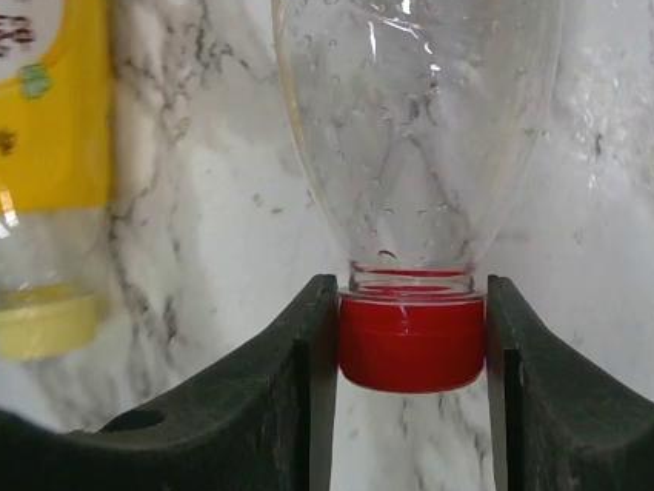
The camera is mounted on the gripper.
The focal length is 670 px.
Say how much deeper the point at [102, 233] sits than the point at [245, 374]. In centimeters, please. Estimated 15.3 cm.
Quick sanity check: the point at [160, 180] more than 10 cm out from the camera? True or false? true
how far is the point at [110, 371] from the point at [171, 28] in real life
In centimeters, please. They're about 12.4 cm apart.
